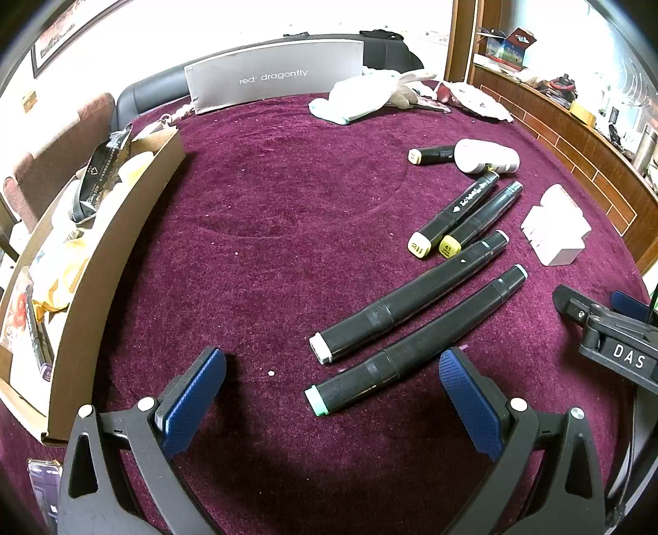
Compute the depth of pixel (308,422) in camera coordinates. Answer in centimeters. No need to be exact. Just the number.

9

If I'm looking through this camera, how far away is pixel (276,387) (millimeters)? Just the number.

103

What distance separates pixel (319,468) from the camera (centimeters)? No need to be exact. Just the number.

8

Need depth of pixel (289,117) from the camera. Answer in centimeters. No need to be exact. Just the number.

28

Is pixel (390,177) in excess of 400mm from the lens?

No

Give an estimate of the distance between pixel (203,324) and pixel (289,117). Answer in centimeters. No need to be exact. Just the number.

28

